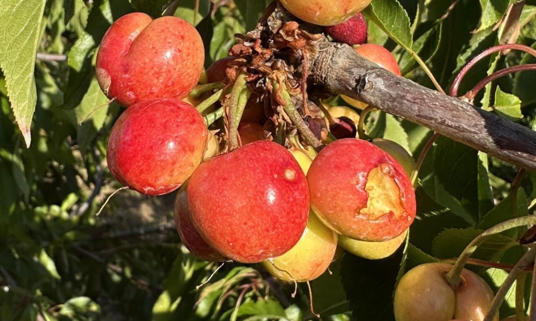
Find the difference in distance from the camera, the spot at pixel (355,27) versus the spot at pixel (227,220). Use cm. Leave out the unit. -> 4.1
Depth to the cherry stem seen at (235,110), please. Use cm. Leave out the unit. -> 18.5
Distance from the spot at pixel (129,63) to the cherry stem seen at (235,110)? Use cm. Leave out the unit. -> 2.5
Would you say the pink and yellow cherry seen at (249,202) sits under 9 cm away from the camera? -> No.
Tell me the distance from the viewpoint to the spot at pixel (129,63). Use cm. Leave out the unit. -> 18.6
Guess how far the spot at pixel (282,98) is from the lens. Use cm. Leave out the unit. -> 18.7
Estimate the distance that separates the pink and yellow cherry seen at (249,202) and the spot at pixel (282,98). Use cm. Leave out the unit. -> 2.9
